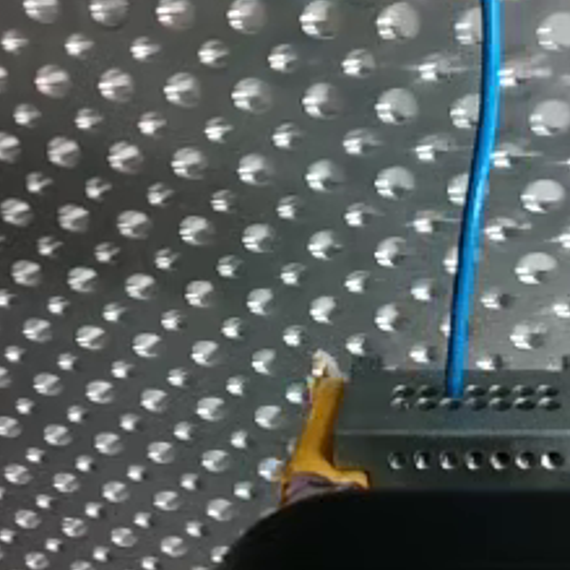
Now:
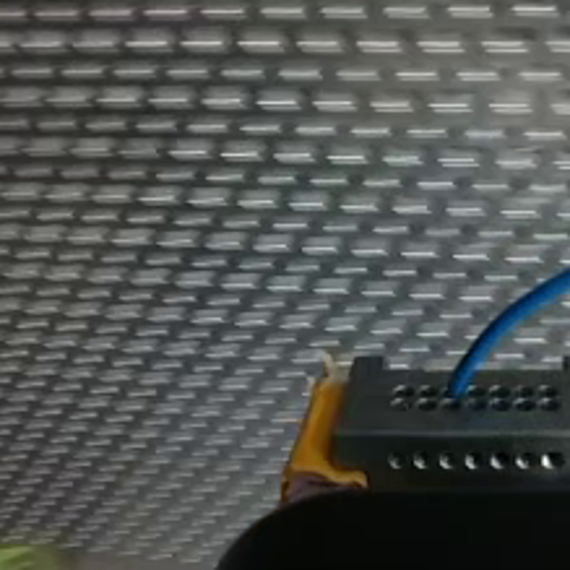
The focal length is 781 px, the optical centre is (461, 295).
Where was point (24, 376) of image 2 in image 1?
out of view
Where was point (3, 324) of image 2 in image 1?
out of view
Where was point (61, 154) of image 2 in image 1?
out of view
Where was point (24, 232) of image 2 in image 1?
out of view
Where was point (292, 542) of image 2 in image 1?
on the gripper
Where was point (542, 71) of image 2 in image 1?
out of view
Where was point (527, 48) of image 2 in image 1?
out of view
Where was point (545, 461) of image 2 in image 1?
moved
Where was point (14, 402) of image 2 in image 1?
out of view
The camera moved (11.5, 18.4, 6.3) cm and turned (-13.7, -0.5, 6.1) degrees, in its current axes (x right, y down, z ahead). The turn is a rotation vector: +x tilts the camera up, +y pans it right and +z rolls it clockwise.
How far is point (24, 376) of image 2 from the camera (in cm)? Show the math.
In image 1: out of view, so can't triangulate
Depth ≈ 38.7 cm
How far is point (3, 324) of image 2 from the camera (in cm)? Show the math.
In image 1: out of view, so can't triangulate
Depth ≈ 36.6 cm
